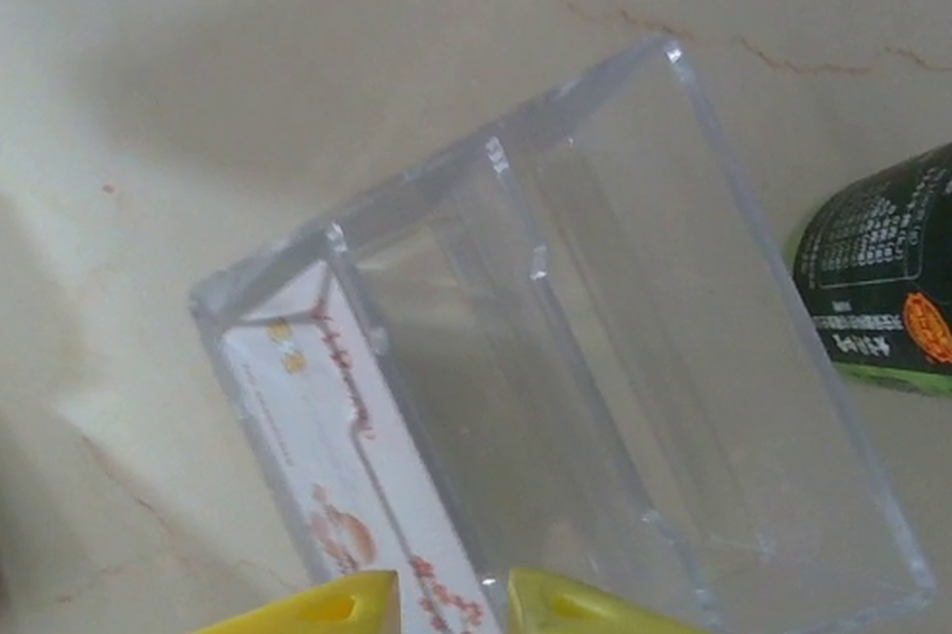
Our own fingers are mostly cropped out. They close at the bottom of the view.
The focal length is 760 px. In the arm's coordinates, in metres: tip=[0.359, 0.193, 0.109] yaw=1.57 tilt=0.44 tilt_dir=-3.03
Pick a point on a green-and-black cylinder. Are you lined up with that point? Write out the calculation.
Green-and-black cylinder: pixel (939, 270)
Spot straight below the gripper: (471, 462)
Error right in the image ≈ 0.072 m
Error up in the image ≈ 0.044 m
Image right, in the arm's axes = (cos(yaw), sin(yaw)) = (cos(1.57), sin(1.57)) = (0.001, 1.000)
Image up, in the arm's axes = (-sin(yaw), cos(yaw)) = (-1.000, 0.001)
Move = error right × image right + error up × image up = 0.072 × (0.001, 1.000) + 0.044 × (-1.000, 0.001) = (-0.044, 0.072) m
Target = tip + move = (0.359, 0.193) + (-0.044, 0.072) = (0.315, 0.265) m
Distance to move = √((-0.044)² + 0.072²) = 0.084 m
Lined up (within 0.02 m)? 0.084 ≥ 0.02, so no
